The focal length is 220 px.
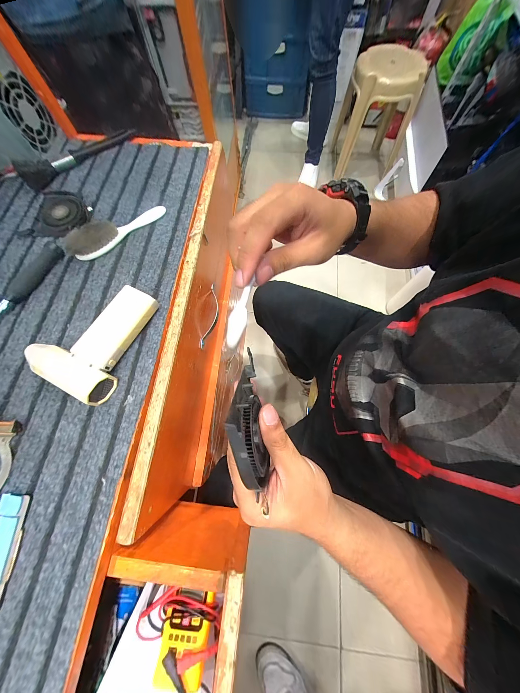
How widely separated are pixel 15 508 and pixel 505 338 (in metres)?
0.481

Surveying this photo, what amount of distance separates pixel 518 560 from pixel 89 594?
1.166 ft

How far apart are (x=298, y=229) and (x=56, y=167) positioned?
0.458 meters

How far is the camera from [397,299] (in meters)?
1.114

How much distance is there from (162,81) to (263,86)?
1.351m

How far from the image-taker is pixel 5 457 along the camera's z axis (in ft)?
0.817

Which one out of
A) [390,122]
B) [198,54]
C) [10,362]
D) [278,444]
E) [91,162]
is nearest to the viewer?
[278,444]

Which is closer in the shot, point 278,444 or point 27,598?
point 278,444

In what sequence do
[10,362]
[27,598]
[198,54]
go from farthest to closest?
1. [198,54]
2. [10,362]
3. [27,598]

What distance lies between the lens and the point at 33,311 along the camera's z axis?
30.5cm

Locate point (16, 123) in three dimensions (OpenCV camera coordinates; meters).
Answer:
(-0.365, -0.334, 0.335)

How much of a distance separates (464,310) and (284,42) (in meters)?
1.934

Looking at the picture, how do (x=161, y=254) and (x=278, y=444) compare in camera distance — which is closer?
(x=278, y=444)

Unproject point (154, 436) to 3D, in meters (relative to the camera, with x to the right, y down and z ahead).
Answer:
(-0.122, 0.104, 0.259)

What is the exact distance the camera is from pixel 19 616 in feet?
0.679

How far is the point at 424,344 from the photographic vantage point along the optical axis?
0.777 ft

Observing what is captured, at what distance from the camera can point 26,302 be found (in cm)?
30.6

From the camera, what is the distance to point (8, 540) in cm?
22.2

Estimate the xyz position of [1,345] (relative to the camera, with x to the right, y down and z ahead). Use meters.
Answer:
(-0.338, -0.001, 0.292)

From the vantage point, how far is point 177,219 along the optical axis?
351 millimetres

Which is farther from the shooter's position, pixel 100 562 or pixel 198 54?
pixel 198 54

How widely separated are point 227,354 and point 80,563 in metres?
0.440

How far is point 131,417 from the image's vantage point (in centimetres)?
26.1
